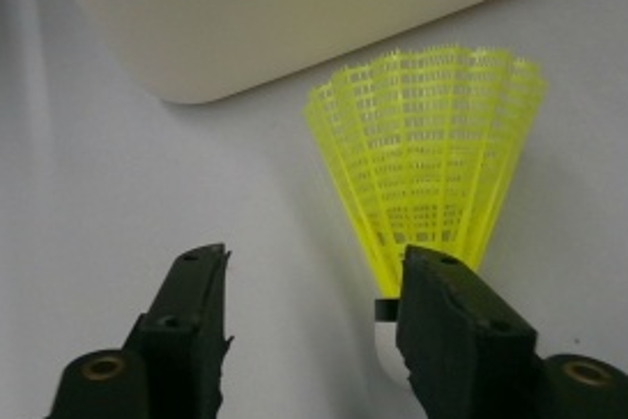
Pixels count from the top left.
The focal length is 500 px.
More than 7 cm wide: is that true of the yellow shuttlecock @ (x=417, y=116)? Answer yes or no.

No.

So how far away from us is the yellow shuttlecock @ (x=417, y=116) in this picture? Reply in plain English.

From where the picture was taken, the yellow shuttlecock @ (x=417, y=116) is about 0.125 m away.

